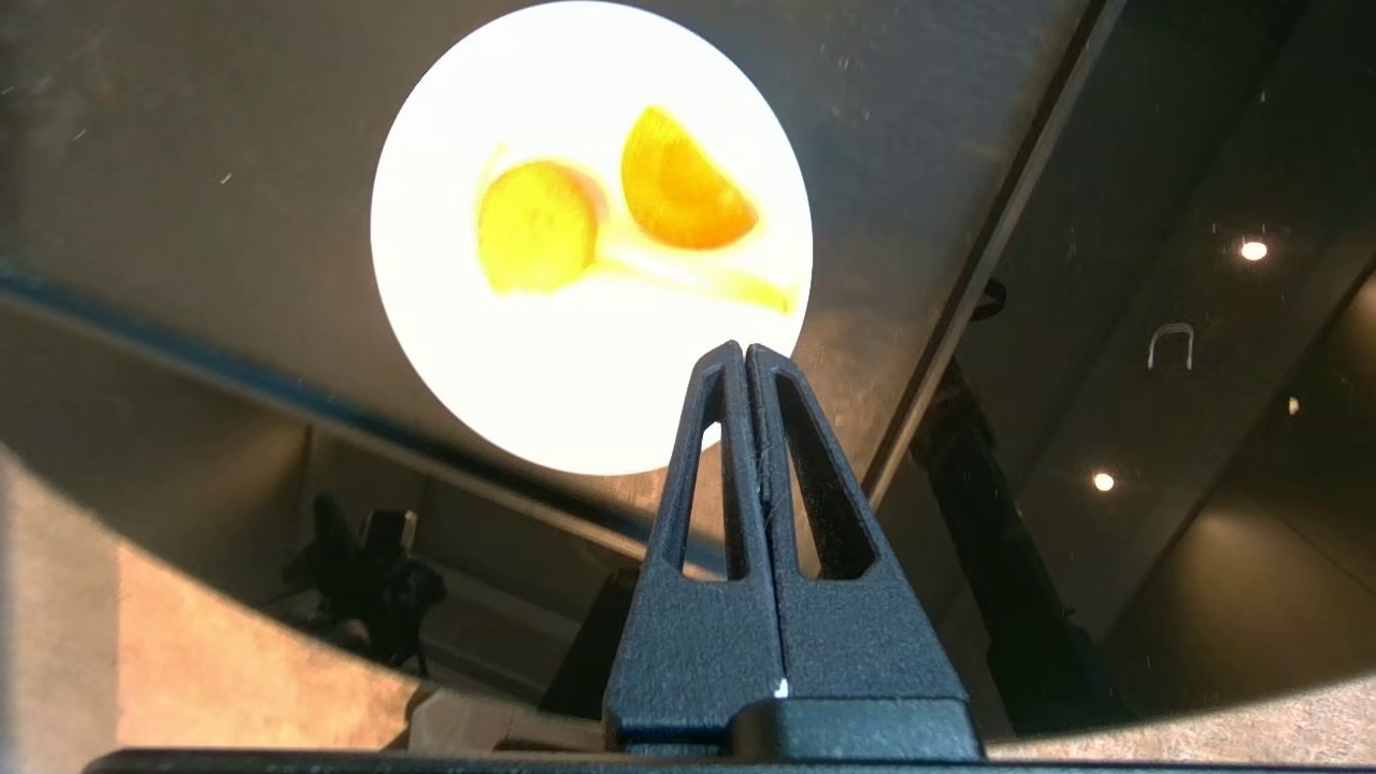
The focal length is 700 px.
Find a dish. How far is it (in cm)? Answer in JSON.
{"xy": [574, 381], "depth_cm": 20.9}
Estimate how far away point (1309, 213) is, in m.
0.193
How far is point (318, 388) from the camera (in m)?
0.270
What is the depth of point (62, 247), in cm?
27.7
